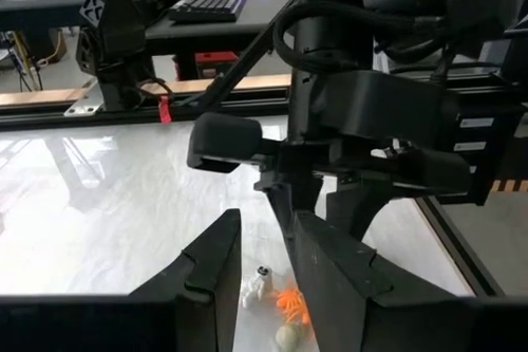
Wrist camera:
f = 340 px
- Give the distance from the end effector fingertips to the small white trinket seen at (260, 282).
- 16.8 cm
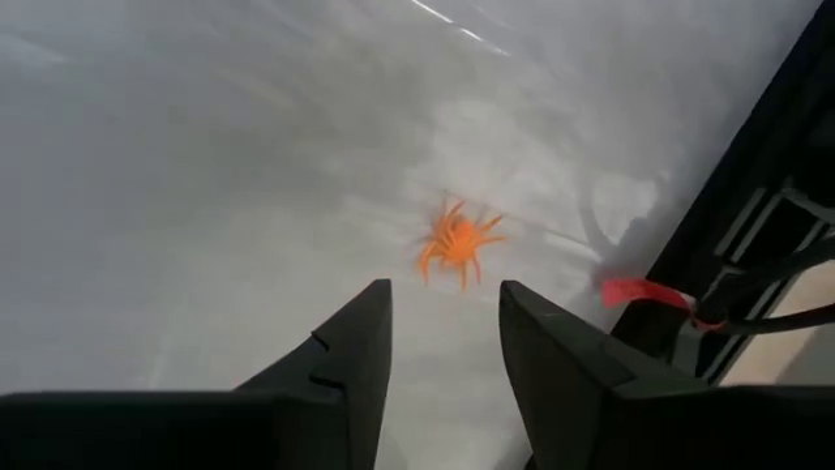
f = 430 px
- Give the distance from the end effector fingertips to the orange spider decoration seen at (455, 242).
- 4.6 cm
